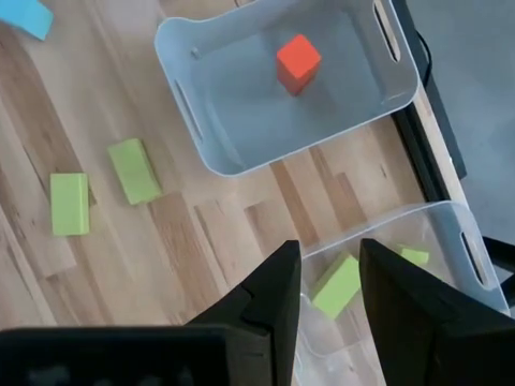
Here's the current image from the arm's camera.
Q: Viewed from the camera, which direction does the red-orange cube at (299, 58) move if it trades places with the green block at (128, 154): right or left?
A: Left
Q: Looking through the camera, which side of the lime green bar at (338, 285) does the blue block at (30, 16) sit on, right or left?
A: Left
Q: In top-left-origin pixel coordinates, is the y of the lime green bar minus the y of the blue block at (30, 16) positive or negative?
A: Positive
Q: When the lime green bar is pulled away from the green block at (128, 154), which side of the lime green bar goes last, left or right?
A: Left
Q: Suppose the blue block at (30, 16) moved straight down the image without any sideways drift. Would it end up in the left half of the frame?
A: Yes
